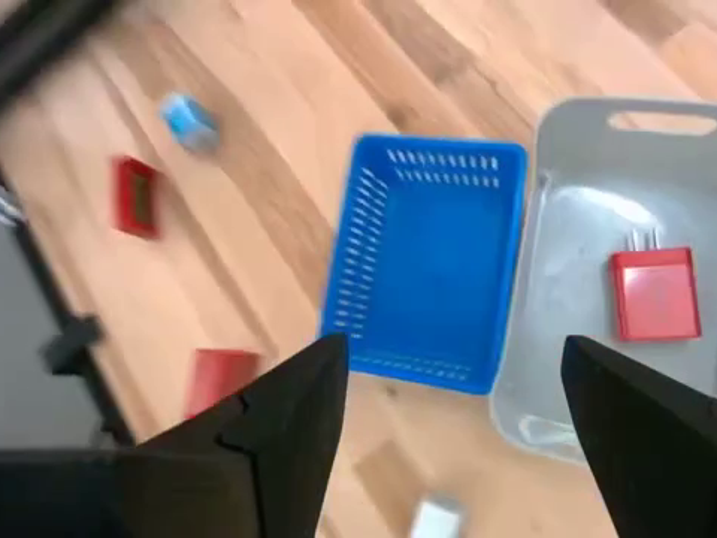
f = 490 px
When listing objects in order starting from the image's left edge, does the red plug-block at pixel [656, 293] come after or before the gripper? after
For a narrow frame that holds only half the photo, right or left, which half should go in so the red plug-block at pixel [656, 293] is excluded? left
